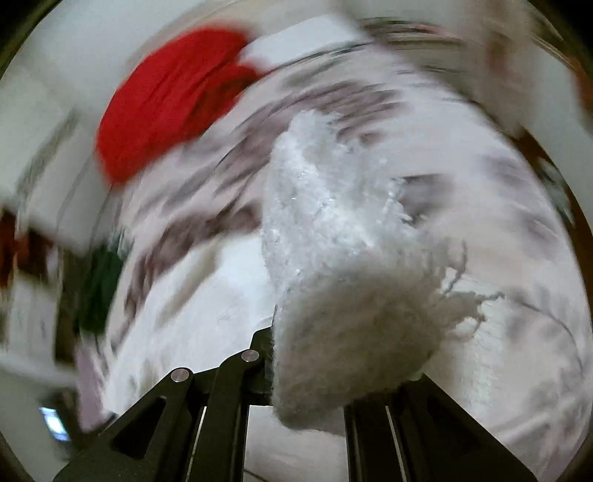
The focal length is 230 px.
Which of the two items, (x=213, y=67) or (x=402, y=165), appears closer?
(x=402, y=165)

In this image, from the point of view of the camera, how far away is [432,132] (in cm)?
21.1

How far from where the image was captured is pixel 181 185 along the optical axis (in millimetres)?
359

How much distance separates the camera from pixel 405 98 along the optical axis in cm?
25.7

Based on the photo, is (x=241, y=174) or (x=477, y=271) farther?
(x=241, y=174)

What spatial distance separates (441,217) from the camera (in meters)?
0.167

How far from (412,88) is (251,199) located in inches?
12.43

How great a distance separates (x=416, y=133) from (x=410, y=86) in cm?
14.6

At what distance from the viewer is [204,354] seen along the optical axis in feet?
0.587

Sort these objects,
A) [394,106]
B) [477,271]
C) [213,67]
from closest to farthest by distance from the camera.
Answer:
1. [477,271]
2. [394,106]
3. [213,67]

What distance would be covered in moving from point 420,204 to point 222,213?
221mm

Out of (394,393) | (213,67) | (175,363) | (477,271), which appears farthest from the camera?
(213,67)

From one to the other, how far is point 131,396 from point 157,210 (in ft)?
0.999

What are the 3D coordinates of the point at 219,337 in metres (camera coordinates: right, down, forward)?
(-0.063, 0.074, 0.182)

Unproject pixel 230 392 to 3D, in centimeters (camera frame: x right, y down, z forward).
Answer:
(-2.0, 4.5, 6.1)

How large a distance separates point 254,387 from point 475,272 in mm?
169

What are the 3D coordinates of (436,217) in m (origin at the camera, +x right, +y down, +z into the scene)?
(0.123, -0.030, 0.169)

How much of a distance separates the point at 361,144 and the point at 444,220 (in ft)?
0.432

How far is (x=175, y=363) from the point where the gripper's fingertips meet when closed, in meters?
0.148

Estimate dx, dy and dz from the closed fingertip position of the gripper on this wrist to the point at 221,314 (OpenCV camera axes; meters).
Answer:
(-0.065, 0.019, 0.064)

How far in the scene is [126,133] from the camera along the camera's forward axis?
0.543m

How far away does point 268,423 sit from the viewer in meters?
0.139

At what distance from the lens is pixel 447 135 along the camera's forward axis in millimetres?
202

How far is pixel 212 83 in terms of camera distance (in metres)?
0.551

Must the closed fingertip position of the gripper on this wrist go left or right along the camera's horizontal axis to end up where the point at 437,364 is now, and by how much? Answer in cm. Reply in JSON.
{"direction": "right", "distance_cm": 8.9}

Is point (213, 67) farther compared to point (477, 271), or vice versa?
point (213, 67)

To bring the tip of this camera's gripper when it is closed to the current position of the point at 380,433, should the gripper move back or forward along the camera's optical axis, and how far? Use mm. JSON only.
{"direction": "back", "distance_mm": 85}
